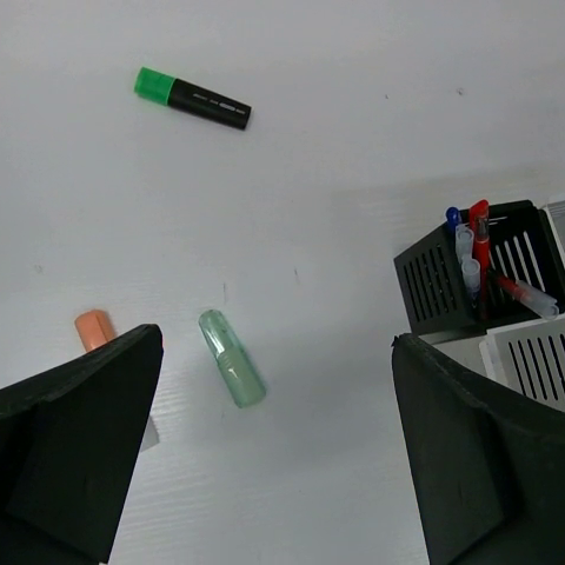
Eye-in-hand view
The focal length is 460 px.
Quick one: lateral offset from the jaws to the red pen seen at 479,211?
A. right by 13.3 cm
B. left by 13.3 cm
A. right by 13.3 cm
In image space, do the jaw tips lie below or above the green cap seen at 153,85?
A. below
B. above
A. below
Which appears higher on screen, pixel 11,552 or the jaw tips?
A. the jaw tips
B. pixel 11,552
A. the jaw tips
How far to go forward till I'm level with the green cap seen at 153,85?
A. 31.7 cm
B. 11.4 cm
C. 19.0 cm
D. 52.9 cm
A. 31.7 cm
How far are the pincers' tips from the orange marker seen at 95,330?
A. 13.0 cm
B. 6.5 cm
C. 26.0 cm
C. 26.0 cm
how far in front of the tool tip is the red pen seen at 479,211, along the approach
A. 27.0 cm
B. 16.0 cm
B. 16.0 cm
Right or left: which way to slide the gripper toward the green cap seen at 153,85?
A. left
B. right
A. left
